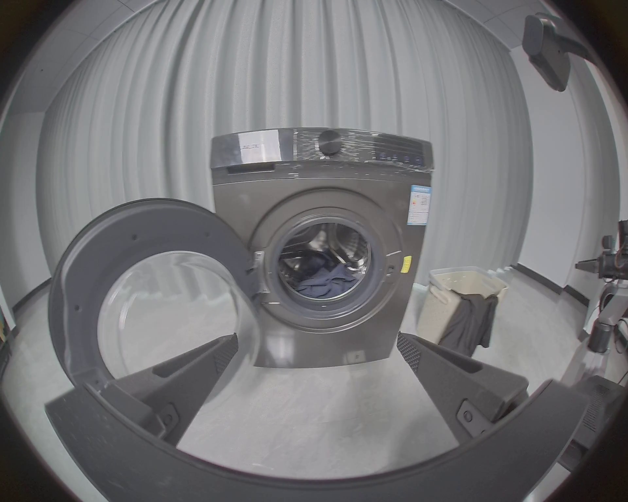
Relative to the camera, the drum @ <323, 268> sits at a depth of 792 millimetres.
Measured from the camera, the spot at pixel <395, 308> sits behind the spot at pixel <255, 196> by 140 millimetres.
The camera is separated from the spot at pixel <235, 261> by 356 millimetres.
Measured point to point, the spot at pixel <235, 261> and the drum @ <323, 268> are 492 millimetres apart.
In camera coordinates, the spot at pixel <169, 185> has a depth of 802 millimetres.
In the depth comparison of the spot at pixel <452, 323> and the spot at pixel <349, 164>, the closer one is the spot at pixel <349, 164>.
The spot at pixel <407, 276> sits 491 millimetres from the camera.
